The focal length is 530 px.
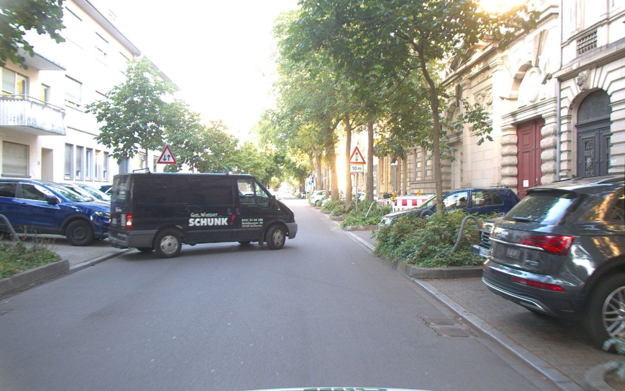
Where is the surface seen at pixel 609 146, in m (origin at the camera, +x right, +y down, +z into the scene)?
(8.39, -1.25, 15.09)

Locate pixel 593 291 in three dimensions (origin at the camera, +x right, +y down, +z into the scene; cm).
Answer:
(270, 92, 514)

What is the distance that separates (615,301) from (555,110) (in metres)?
13.7

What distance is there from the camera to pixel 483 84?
23619 mm

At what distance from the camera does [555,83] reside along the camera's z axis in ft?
56.9

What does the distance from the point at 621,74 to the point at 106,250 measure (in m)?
14.2

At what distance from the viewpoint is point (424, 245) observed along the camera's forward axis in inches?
414

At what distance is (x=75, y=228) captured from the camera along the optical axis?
45.4ft

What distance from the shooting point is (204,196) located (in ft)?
42.6

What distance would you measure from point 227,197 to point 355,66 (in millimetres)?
4545

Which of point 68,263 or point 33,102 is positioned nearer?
point 68,263

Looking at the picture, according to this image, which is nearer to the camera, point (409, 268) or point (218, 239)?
point (409, 268)

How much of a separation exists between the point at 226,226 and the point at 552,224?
920 centimetres

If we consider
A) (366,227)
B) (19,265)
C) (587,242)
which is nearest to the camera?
(587,242)

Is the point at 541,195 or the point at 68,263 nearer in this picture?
the point at 541,195

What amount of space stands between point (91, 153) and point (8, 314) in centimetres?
2438

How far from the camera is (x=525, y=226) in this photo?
18.4 ft

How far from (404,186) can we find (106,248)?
94.6 feet

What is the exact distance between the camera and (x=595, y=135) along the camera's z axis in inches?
618

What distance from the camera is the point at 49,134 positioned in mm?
21939

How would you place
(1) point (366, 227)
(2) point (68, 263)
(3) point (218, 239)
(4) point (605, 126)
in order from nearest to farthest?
(2) point (68, 263)
(3) point (218, 239)
(4) point (605, 126)
(1) point (366, 227)

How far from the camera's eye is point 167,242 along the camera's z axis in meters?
12.4

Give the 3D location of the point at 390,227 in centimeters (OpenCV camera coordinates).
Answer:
(181, 83, 1301)
